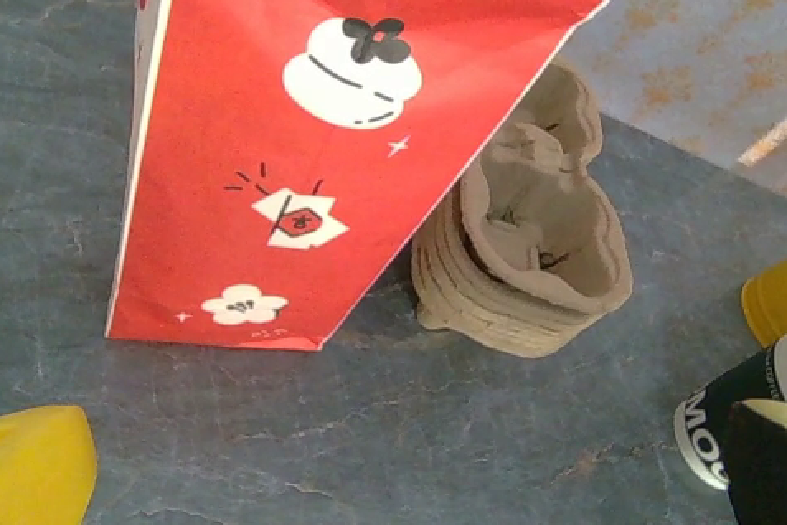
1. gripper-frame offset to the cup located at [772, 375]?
Right by 21.2 cm / down by 18.2 cm / forward by 22.2 cm
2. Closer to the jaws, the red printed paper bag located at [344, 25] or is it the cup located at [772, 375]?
The red printed paper bag
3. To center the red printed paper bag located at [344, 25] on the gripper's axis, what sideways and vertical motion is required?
Left by 1.7 cm / up by 3.7 cm
